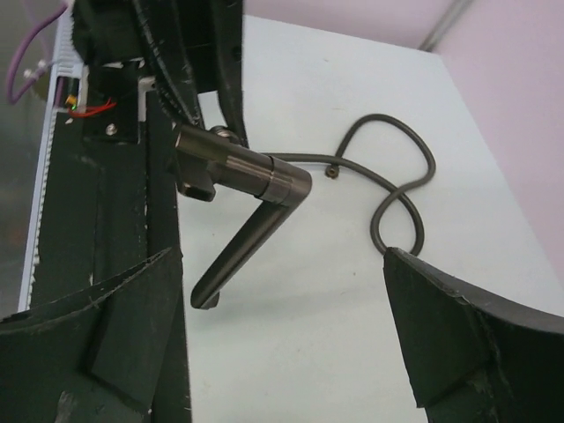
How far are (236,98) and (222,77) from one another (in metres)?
0.016

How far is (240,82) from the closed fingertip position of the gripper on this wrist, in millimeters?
141

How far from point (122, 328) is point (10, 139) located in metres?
0.475

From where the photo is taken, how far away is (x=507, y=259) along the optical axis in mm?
639

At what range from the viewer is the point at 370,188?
0.606 meters

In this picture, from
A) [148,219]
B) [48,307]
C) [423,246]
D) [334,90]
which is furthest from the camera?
[334,90]

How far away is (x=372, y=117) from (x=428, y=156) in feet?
0.451

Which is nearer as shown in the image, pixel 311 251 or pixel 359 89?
pixel 311 251

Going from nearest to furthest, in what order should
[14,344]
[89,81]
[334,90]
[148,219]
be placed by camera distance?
[14,344]
[148,219]
[89,81]
[334,90]

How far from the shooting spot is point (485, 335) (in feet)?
0.234

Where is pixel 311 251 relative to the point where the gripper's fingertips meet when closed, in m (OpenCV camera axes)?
(0.039, 0.039, 0.357)

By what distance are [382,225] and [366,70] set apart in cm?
39.0

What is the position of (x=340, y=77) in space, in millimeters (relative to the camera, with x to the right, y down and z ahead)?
(116, -287, 726)

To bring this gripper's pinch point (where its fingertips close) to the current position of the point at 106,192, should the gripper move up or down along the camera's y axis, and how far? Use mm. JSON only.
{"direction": "up", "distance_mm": 44}

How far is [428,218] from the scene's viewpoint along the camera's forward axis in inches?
24.45

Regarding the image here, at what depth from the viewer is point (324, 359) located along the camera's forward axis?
439 millimetres

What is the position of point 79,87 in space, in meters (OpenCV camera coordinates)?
(-0.304, -0.186, 0.503)

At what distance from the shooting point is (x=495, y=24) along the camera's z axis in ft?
2.510

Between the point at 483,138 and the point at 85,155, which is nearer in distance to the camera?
the point at 85,155

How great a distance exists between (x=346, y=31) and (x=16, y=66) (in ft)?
2.320

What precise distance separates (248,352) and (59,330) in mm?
372

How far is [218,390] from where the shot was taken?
384mm

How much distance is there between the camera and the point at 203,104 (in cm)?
56.8

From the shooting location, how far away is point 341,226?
54.6 centimetres

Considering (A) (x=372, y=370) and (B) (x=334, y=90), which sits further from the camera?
(B) (x=334, y=90)

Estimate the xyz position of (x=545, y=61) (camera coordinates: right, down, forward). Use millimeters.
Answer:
(510, -300, 671)

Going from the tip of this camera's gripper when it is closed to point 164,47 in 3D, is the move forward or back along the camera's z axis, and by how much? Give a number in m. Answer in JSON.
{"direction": "forward", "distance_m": 0.058}
